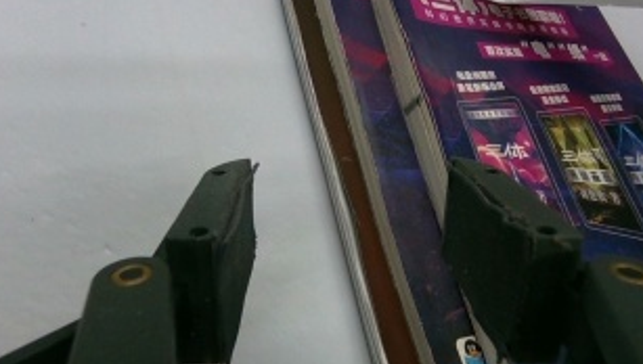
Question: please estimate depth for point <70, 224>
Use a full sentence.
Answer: From where the picture was taken, point <70, 224> is about 12.6 centimetres away.

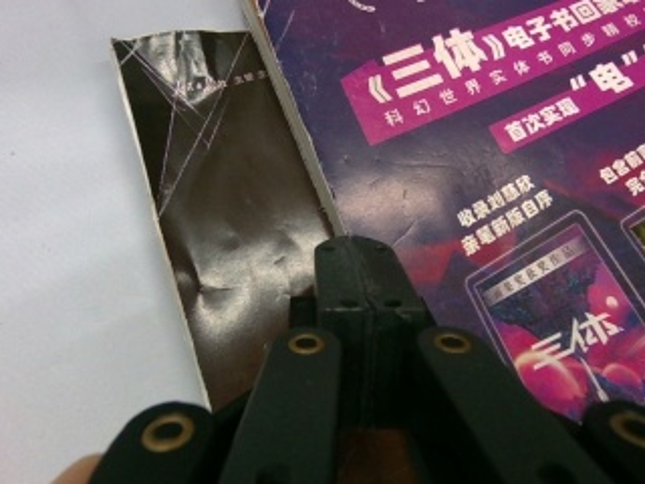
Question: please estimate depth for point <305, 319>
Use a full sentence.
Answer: From where the picture was taken, point <305, 319> is about 8.5 centimetres away.

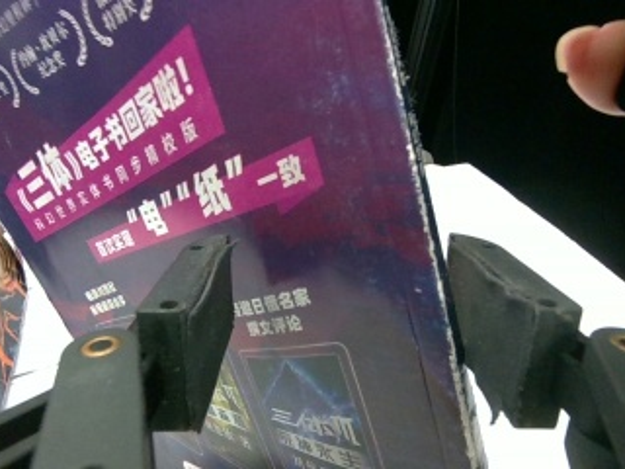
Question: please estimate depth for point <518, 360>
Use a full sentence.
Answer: From where the picture was taken, point <518, 360> is about 7.5 centimetres away.

